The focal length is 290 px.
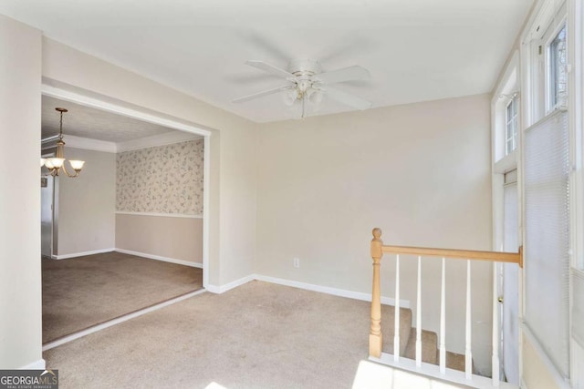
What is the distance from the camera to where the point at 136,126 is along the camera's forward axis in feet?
15.4

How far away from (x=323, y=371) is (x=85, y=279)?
3.83m

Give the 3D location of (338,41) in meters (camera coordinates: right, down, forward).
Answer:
(0.33, -1.09, 2.06)

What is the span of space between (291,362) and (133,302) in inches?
81.8

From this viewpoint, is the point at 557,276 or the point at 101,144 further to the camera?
the point at 101,144

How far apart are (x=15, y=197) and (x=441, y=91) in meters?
3.64

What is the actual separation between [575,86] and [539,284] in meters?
1.03

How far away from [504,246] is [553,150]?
1.68 metres

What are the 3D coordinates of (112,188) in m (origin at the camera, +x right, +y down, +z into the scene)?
(-3.85, -0.14, 6.22)

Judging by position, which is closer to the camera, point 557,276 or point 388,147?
point 557,276

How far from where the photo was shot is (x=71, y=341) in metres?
2.44

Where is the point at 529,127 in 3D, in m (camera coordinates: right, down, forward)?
(1.35, -0.38, 1.64)

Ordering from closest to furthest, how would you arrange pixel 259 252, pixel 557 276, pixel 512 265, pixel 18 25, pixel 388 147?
pixel 557 276, pixel 18 25, pixel 512 265, pixel 388 147, pixel 259 252

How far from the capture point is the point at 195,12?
69.5 inches

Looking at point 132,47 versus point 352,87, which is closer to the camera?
point 132,47

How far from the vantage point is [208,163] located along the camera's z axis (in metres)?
3.79

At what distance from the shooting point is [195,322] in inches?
111

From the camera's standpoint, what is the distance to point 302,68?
7.41 ft

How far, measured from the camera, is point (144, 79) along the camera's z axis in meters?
2.73

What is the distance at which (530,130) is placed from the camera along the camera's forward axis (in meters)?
1.64

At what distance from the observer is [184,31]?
197cm

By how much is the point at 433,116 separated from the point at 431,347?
2.41 m

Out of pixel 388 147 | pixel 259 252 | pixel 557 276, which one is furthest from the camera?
pixel 259 252
